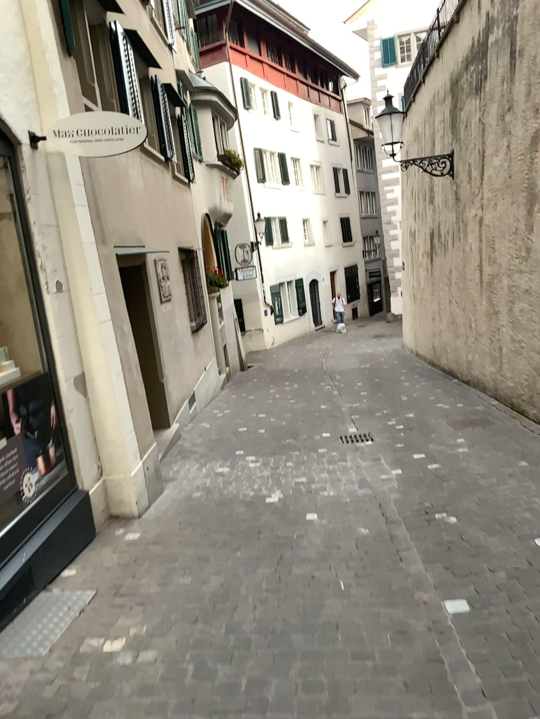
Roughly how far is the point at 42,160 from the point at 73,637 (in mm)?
2864

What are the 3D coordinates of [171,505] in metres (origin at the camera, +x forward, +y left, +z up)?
(4.62, 0.76, -1.14)

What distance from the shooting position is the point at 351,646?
2.60 metres

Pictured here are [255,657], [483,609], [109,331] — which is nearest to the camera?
[255,657]

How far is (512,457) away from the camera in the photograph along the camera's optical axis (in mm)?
4965

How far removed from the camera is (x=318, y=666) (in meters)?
2.47

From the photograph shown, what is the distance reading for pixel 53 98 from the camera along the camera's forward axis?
4000 millimetres

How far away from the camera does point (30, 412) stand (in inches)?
141

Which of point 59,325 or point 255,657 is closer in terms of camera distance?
point 255,657

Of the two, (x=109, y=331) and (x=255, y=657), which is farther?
(x=109, y=331)

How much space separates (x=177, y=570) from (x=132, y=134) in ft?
9.17

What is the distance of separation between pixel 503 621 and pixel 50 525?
2.47 metres

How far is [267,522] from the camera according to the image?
4.15m

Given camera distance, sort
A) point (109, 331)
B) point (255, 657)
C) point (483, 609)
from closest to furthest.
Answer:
point (255, 657) < point (483, 609) < point (109, 331)

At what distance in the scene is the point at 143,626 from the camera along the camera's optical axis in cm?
286

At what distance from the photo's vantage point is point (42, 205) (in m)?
3.92

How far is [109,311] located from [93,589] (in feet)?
6.53

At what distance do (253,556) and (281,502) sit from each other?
3.10ft

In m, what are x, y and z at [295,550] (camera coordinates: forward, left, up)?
(3.66, -0.15, -1.18)

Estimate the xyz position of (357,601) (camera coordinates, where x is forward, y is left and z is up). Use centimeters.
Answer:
(299, -43, -121)

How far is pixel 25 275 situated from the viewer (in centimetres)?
382

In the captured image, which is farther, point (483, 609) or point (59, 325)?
point (59, 325)

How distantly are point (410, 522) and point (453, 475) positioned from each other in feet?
3.19
